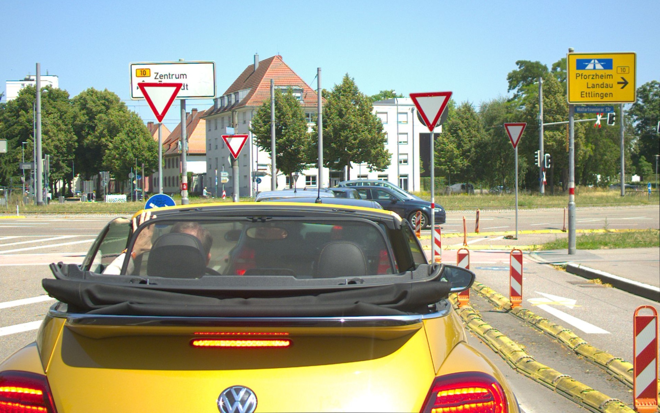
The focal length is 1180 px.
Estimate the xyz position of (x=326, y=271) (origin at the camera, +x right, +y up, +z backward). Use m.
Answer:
(-0.01, -0.27, -4.61)

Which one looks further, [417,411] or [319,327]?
[319,327]

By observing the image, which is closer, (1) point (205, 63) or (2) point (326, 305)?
(2) point (326, 305)

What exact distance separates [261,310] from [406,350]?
1.67ft

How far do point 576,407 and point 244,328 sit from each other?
519 cm

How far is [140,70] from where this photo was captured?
2537 centimetres

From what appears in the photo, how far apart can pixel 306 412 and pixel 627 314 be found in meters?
12.0

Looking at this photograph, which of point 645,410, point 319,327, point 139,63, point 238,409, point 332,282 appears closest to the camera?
point 238,409

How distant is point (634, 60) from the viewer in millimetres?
25531

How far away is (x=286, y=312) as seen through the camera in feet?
12.1

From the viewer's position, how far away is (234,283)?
15.2 ft

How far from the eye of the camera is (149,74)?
83.3 ft

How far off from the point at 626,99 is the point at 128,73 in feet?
35.4

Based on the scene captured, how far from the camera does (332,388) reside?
3421 millimetres

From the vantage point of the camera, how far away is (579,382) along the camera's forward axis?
8.76 metres

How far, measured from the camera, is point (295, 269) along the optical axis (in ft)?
15.2

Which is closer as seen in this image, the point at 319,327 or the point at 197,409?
the point at 197,409

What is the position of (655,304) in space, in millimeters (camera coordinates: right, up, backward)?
(4376, -1357, -15733)

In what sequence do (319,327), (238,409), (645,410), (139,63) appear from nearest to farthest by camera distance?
1. (238,409)
2. (319,327)
3. (645,410)
4. (139,63)

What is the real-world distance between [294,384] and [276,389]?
53 mm

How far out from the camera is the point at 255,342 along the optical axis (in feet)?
11.1

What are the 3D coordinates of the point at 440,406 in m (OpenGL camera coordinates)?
(0.33, -0.60, -3.48)

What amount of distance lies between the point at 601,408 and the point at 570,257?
17.4m
